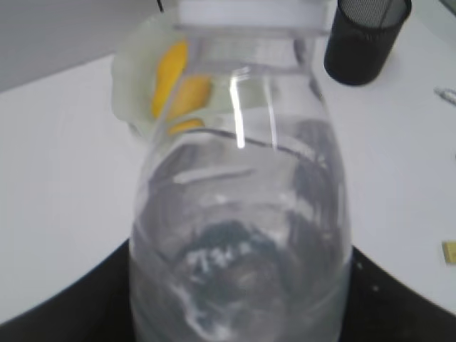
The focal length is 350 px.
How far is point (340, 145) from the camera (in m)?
0.43
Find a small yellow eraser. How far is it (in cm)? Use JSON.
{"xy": [449, 245], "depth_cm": 37.2}
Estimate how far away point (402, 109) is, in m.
0.45
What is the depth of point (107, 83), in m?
0.49
